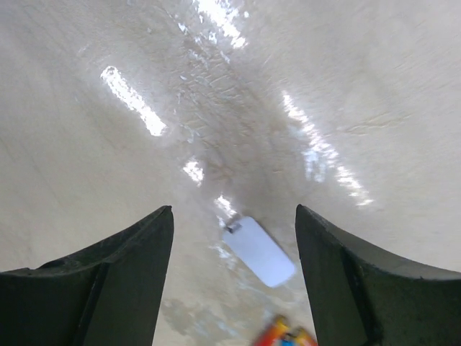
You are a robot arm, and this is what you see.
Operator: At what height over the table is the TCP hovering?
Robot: 5.2 cm.
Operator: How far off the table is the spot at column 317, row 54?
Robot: 0.0 cm.
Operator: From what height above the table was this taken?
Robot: 19.1 cm.
